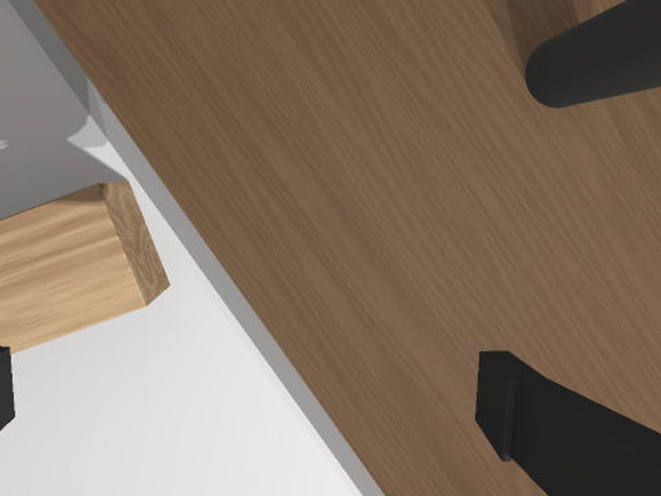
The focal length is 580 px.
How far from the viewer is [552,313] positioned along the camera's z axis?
819mm

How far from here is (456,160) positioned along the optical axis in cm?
78.2

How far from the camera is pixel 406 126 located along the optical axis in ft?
2.54

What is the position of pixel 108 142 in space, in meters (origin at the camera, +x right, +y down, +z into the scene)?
(-0.066, -0.031, 0.168)

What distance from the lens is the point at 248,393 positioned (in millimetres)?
179

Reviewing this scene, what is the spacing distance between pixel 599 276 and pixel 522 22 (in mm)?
358

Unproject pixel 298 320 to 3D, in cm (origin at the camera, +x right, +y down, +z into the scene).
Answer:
(-4.6, 10.1, 80.8)

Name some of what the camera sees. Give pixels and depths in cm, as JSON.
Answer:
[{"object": "block", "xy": [13, 283], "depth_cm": 14.5}]

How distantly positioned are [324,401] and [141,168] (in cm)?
69.2

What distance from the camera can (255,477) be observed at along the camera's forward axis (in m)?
0.18

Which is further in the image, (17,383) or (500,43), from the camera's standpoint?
(500,43)

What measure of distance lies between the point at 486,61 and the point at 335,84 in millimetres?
201

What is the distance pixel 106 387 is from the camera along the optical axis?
17.7 centimetres

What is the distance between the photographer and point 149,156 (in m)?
0.77

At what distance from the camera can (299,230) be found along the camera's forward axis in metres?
0.79

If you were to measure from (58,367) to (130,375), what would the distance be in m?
0.02
